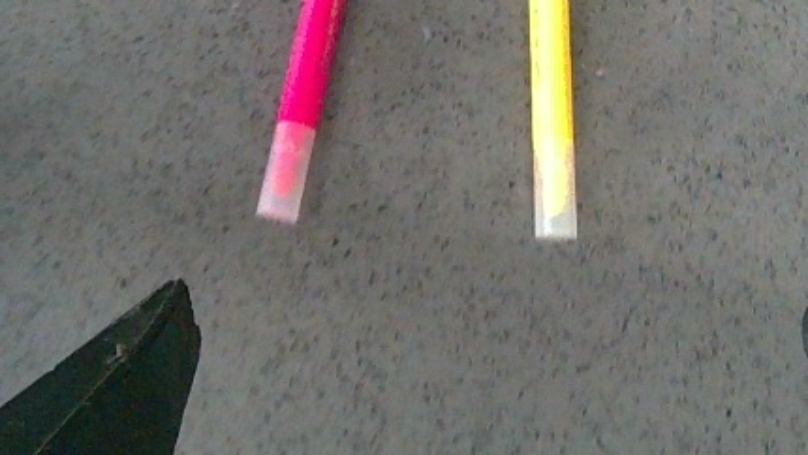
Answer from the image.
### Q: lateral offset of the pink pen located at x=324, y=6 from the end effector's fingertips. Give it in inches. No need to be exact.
2 left

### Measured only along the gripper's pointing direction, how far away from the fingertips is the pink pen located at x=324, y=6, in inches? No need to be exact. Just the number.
8

